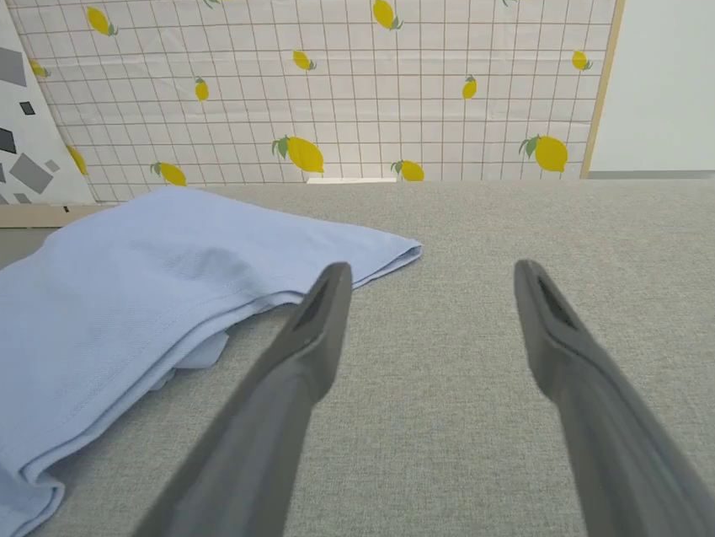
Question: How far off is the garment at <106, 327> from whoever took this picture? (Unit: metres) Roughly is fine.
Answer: The garment at <106, 327> lies at roughly 0.25 metres from the camera.

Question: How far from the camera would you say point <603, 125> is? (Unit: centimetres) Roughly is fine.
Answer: The estimated depth of point <603, 125> from the camera is 101 centimetres.

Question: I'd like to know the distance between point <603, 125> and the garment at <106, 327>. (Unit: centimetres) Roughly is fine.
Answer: Between point <603, 125> and the garment at <106, 327>, the distance is 118 centimetres.

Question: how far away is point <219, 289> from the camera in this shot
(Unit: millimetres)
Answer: Relative to the camera, point <219, 289> sits at a depth of 279 millimetres.

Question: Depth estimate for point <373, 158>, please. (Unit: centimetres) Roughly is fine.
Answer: Point <373, 158> has a depth from the camera of 98 centimetres.

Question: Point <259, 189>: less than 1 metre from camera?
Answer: Yes.

